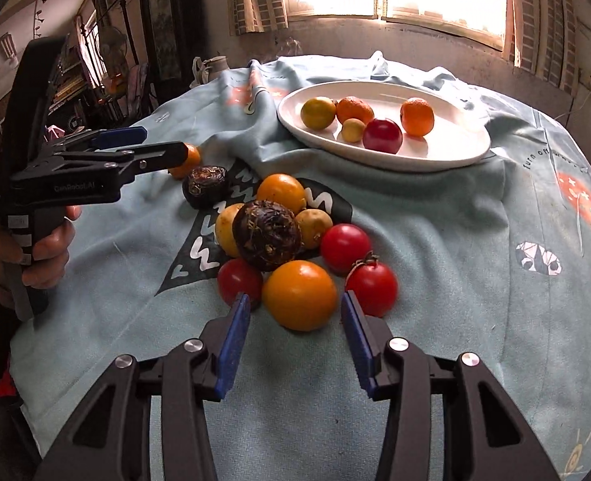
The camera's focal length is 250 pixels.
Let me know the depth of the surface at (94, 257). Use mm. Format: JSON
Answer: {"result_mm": 182}
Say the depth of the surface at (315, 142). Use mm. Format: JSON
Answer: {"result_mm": 196}
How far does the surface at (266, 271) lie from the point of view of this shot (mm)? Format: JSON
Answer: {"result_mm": 141}
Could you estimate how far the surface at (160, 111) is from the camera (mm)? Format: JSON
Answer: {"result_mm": 404}
